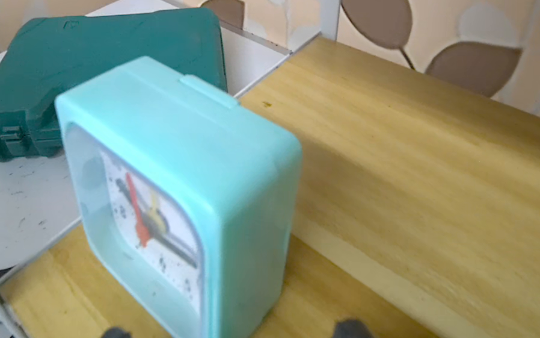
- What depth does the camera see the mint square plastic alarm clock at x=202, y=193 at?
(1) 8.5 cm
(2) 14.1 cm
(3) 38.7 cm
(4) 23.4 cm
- 1
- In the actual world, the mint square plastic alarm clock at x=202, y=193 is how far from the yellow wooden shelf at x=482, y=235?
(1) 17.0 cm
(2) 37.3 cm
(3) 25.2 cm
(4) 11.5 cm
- 4
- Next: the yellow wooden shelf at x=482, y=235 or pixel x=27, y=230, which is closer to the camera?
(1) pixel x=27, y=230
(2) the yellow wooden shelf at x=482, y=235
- 2
